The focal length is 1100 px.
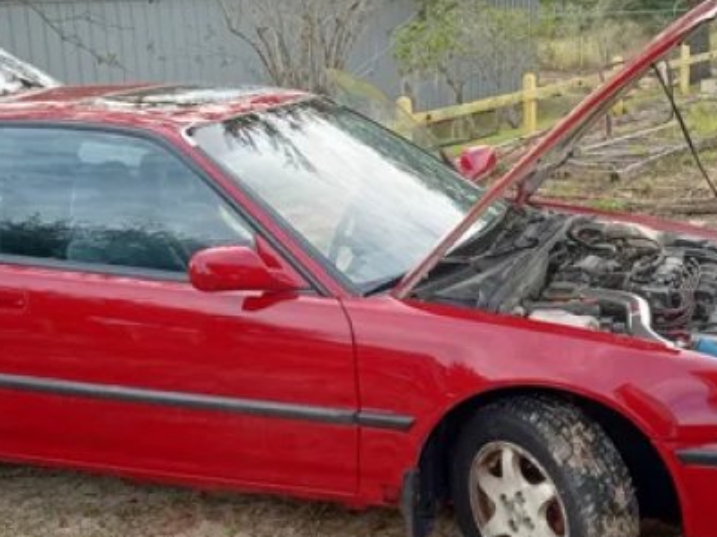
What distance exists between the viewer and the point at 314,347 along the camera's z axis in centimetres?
339

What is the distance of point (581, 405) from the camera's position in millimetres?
3247

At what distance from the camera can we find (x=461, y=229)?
11.3 ft

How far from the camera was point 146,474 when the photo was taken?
3.82 metres

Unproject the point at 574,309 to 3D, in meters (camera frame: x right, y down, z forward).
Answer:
(0.67, 0.13, 3.40)

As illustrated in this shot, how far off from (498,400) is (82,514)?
1.80 meters

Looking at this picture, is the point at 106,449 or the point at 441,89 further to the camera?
the point at 441,89

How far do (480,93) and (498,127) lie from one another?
9.05ft

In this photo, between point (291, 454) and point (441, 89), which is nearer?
point (291, 454)

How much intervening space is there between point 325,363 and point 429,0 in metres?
15.3

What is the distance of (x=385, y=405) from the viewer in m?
3.34

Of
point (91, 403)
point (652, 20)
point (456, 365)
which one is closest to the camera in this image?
point (456, 365)

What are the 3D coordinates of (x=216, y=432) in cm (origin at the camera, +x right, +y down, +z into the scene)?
(-46, 54, 362)

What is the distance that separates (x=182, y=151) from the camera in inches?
144

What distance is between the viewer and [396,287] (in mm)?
3447

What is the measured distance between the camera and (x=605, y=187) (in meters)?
9.89

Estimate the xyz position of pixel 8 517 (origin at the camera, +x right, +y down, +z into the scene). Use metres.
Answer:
(-1.31, 0.94, 4.20)

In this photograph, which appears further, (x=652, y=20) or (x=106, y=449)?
(x=652, y=20)

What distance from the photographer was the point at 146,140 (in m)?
3.75

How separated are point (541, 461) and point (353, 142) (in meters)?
1.60

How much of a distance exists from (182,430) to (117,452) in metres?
0.31

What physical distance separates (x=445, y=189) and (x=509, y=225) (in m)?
0.30

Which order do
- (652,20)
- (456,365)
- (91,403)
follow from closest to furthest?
(456,365)
(91,403)
(652,20)
